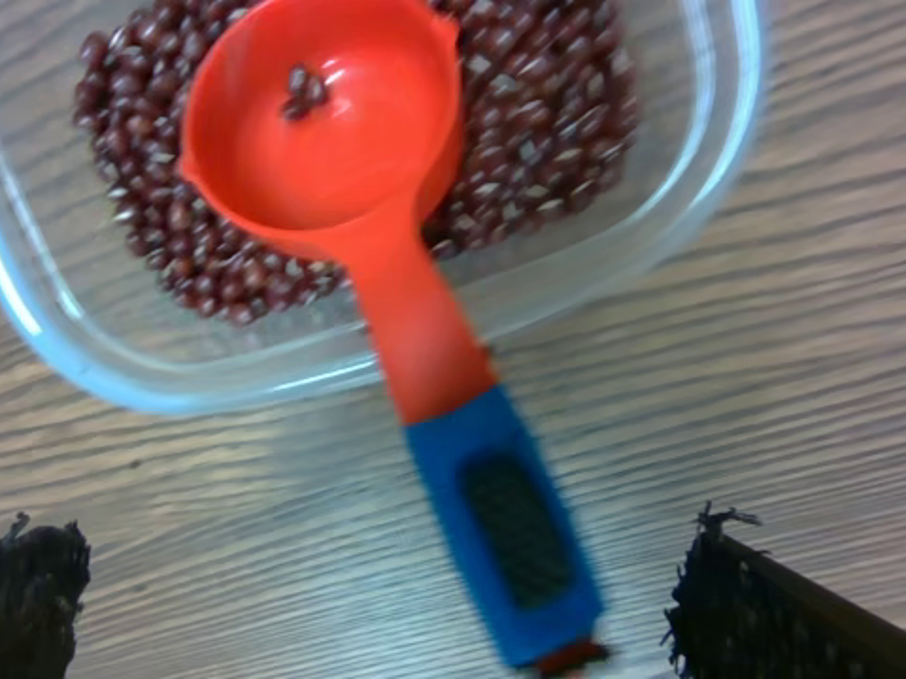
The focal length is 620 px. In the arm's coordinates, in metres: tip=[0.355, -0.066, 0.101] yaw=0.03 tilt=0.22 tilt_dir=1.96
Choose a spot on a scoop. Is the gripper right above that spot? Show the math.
Scoop: at (329, 180)
Spot straight below the gripper: (417, 369)
Error right in the picture ≈ -0.019 m
Error up in the picture ≈ 0.060 m
Picture right, in the arm's axes = (cos(yaw), sin(yaw)) = (cos(0.03), sin(0.03)) = (1.000, 0.030)
Picture up, in the arm's axes = (-sin(yaw), cos(yaw)) = (-0.030, 1.000)
Move = error right × picture right + error up × picture up = -0.019 × (1.000, 0.030) + 0.060 × (-0.030, 1.000) = (-0.021, 0.059) m
Goal = tip + move = (0.355, -0.066) + (-0.021, 0.059) = (0.334, -0.007) m
Distance to move = √((-0.021)² + 0.059²) = 0.063 m
Lined up (within 0.02 m)? 0.063 ≥ 0.02, so no
